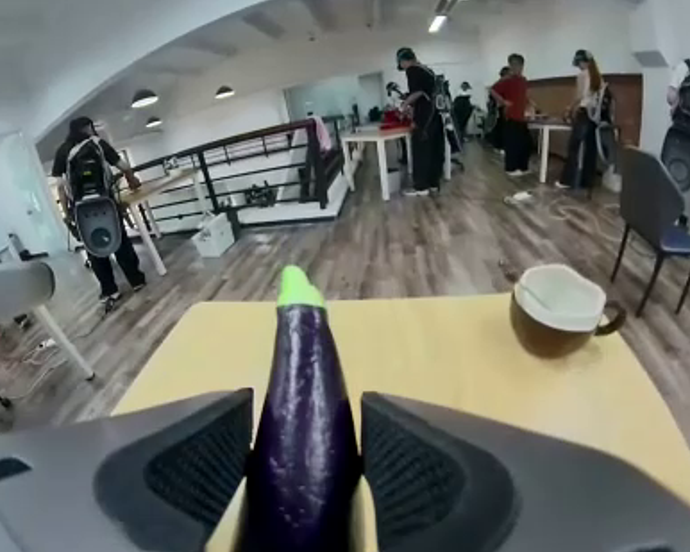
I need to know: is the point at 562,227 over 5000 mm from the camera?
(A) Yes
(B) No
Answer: (B)
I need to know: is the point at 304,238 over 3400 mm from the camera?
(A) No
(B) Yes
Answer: (A)
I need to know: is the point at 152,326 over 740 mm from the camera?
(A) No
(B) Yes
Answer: (B)
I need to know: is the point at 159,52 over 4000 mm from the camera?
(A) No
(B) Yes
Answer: (A)
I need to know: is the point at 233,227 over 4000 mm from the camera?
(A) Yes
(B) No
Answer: (B)
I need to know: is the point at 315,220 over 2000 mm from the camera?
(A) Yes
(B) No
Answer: (A)
